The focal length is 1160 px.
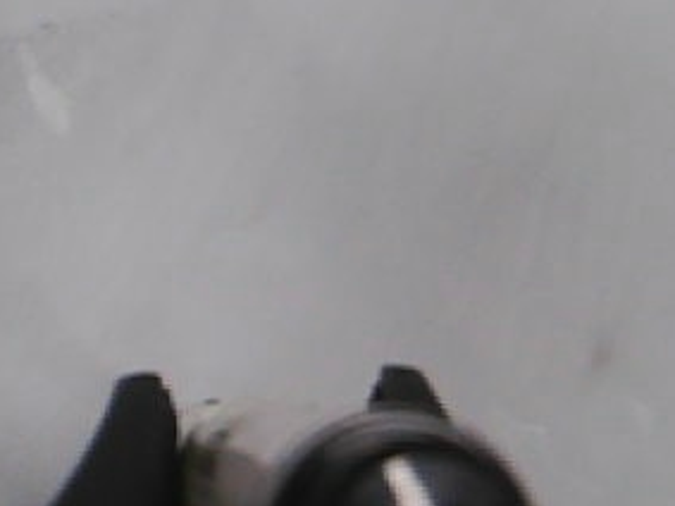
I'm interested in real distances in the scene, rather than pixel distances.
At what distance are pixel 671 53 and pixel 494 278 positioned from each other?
1.87 inches

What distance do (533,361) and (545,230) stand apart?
0.022m

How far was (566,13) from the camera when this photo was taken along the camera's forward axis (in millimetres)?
202

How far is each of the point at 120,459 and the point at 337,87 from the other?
0.394 feet

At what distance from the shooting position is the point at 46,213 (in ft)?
0.702

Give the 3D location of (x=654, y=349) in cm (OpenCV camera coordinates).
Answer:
(5.0, 1.5, 19.2)

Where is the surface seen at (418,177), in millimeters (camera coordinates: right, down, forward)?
(14, -13, 202)

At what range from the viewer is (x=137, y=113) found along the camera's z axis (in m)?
0.214

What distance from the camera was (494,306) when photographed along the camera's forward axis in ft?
0.647

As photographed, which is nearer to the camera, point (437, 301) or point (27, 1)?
point (437, 301)

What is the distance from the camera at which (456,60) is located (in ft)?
0.669

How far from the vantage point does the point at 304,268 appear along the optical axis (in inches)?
8.03

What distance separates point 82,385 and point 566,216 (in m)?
0.089

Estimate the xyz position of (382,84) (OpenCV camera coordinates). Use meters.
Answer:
(0.008, -0.030, 0.206)

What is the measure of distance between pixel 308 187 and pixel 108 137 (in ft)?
0.130

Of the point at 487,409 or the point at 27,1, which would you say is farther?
the point at 27,1

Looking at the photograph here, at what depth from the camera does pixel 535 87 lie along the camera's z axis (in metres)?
0.201

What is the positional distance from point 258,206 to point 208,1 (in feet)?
0.133

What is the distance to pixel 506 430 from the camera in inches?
7.64

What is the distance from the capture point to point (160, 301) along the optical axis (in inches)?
8.18
